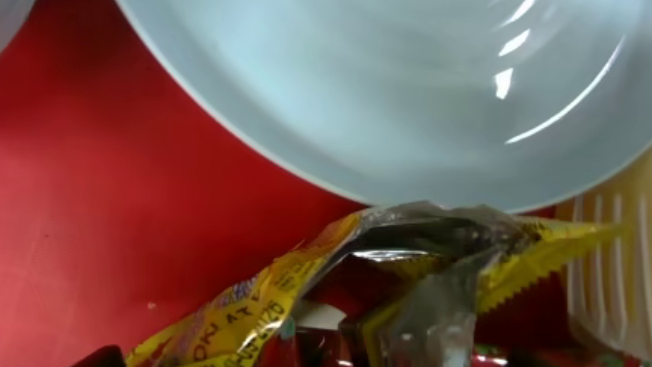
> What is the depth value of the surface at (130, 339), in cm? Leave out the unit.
12.1
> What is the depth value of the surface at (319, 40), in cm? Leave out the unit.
12.7
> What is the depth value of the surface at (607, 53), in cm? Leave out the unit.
14.6
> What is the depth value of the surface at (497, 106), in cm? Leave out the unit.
14.0
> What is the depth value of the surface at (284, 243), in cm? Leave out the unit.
13.1
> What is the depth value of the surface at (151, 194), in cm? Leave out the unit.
12.2
